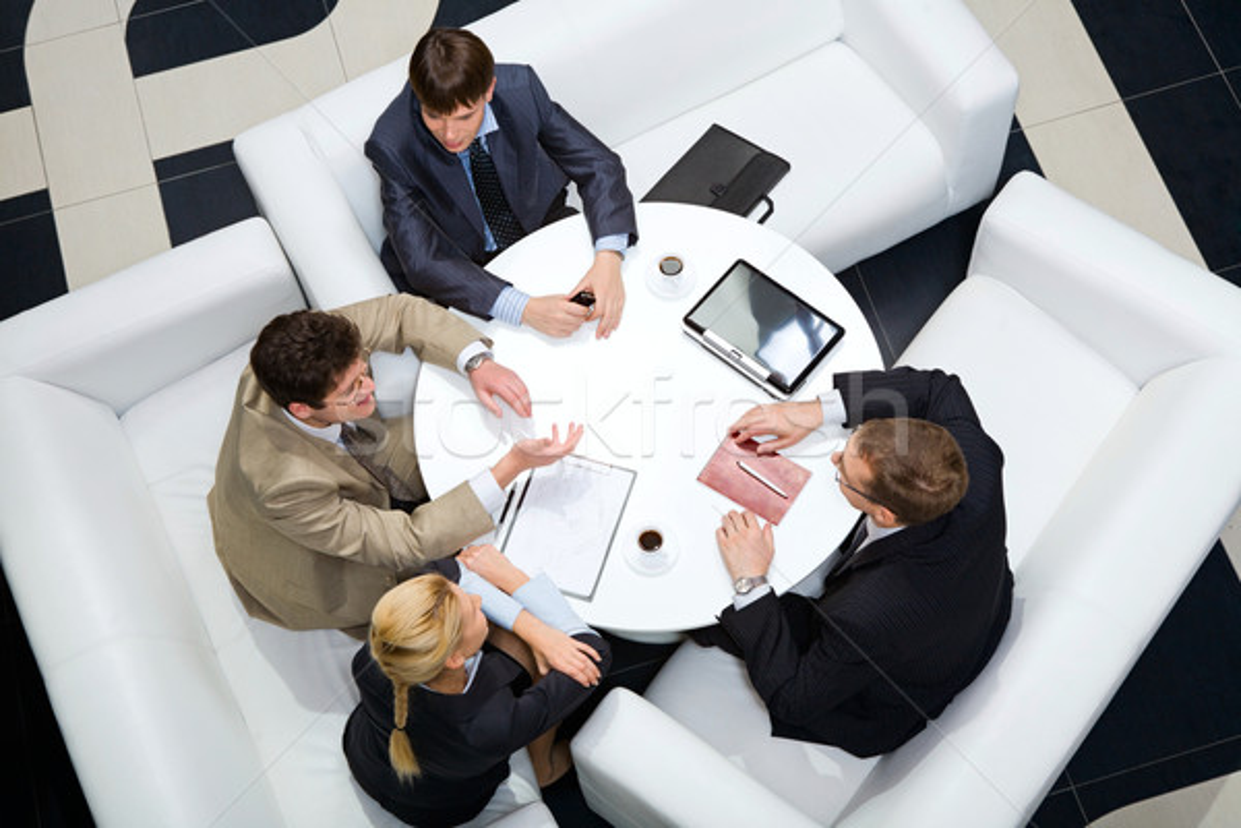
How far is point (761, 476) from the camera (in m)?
2.207
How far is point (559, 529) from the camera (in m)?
2.201
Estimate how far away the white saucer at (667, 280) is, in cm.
242.2
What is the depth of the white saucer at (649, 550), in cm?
214.1
